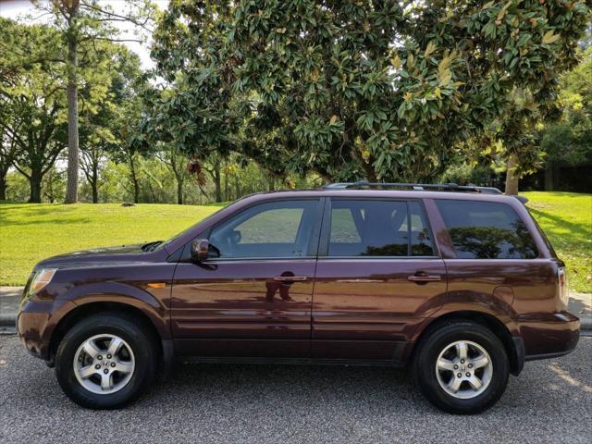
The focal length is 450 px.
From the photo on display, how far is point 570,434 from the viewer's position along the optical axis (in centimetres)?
321

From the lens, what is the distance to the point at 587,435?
3205mm

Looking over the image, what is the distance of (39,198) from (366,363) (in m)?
35.3

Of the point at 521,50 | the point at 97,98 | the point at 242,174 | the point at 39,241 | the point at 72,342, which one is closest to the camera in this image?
the point at 72,342

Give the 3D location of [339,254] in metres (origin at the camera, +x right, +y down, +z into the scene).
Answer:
(0.34, 0.26, 3.59)

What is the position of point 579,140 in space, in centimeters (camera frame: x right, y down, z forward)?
(1752, -506, 2806)

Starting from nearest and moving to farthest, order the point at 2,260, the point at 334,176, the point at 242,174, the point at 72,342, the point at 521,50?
the point at 72,342 → the point at 521,50 → the point at 334,176 → the point at 2,260 → the point at 242,174

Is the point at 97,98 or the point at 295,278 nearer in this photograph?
the point at 295,278

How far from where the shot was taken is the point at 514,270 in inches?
138

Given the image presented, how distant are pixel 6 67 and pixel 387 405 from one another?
49.8ft

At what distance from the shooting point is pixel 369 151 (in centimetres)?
609

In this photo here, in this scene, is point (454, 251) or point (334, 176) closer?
point (454, 251)

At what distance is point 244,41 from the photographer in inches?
242

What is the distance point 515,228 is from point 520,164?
441 cm

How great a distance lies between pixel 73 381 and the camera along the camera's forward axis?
348cm

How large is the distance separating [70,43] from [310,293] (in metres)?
15.0

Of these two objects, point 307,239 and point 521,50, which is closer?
point 307,239

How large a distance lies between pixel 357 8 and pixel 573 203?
1967cm

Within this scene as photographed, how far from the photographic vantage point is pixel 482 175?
104 feet

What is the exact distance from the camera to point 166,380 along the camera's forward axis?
4.02 m

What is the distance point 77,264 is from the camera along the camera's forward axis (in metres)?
3.66

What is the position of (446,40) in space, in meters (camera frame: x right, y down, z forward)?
(2.00, -2.42, 6.05)

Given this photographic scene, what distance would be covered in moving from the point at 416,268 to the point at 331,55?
12.1 ft
